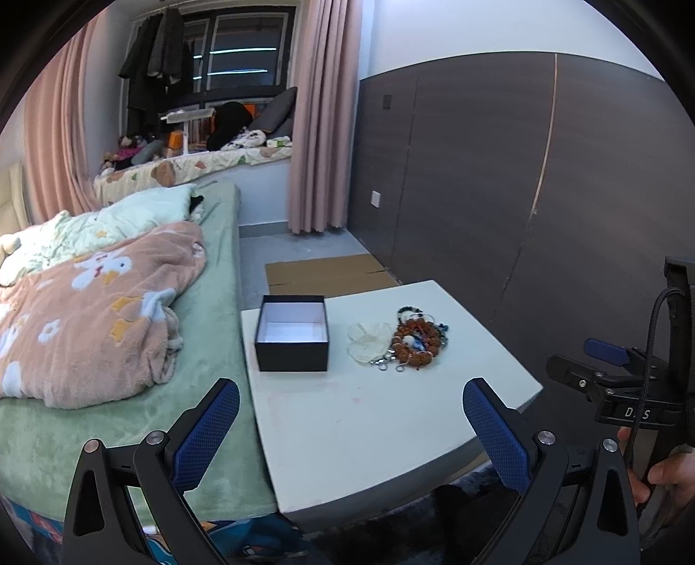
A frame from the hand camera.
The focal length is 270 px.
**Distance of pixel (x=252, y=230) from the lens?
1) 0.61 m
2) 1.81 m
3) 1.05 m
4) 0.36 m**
2

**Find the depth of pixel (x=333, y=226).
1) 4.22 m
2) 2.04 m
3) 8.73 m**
2

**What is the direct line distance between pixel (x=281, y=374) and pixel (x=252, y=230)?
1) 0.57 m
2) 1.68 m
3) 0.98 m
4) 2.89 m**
2

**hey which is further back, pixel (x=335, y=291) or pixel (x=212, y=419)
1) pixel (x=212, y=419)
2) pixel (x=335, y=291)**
2

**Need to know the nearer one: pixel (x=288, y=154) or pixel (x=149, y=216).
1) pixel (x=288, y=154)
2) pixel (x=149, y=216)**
2

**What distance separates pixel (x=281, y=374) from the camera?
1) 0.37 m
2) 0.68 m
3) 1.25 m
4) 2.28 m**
1

